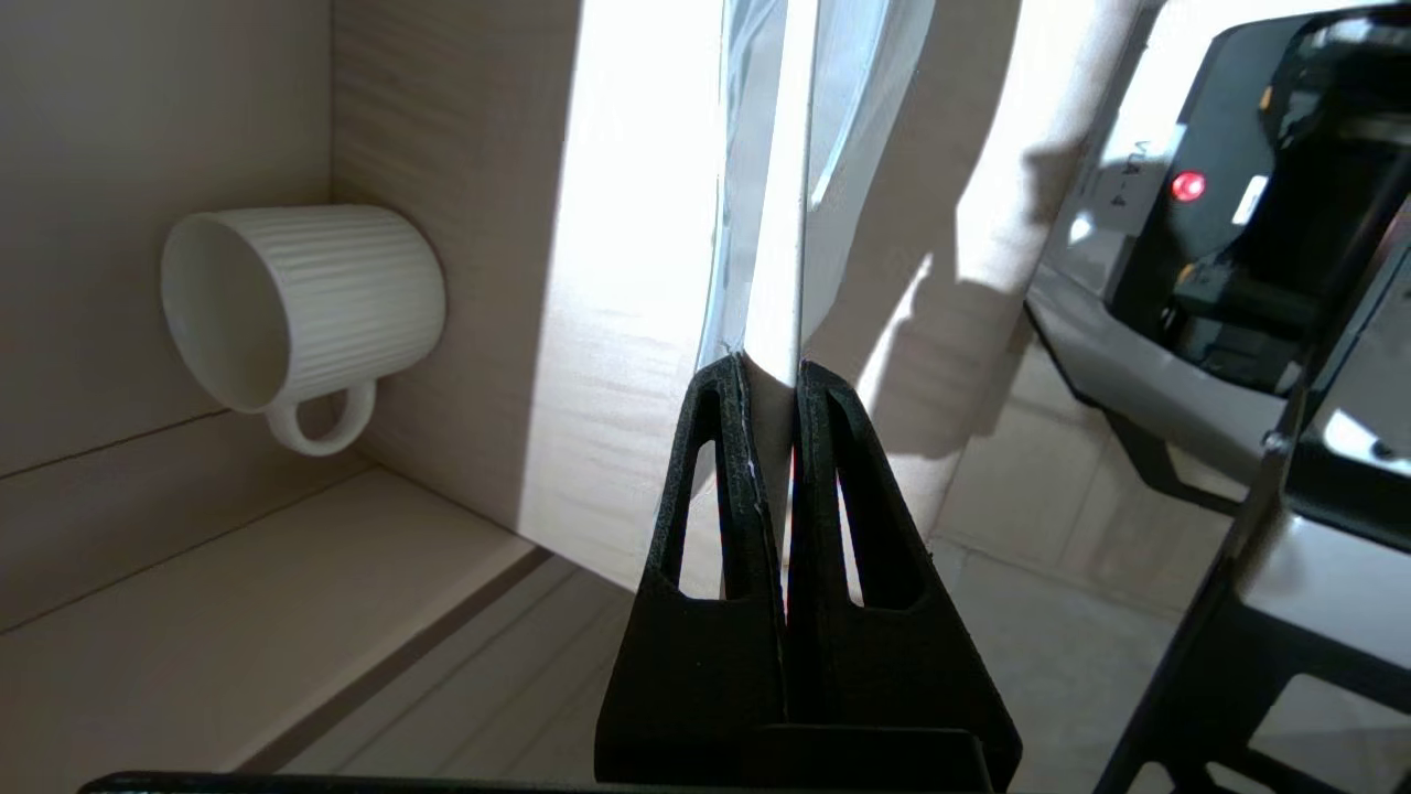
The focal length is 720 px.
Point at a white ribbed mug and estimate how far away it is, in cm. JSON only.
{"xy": [297, 310], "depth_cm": 30.0}
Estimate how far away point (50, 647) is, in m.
0.291
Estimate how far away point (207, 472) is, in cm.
37.5
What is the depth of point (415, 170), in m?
0.365
